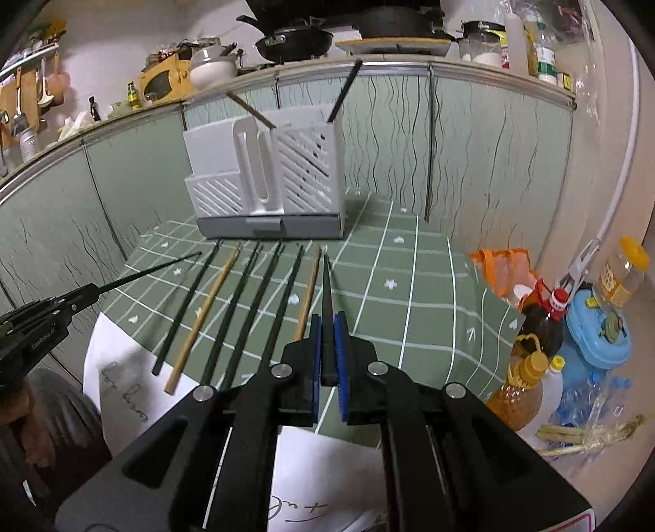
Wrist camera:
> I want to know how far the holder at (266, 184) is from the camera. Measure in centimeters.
32.6
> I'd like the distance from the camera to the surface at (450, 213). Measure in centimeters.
66.7
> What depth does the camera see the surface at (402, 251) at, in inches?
12.9
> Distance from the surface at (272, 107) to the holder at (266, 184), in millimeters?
516
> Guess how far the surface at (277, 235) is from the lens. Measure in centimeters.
36.0
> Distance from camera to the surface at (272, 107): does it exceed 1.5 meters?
Nope
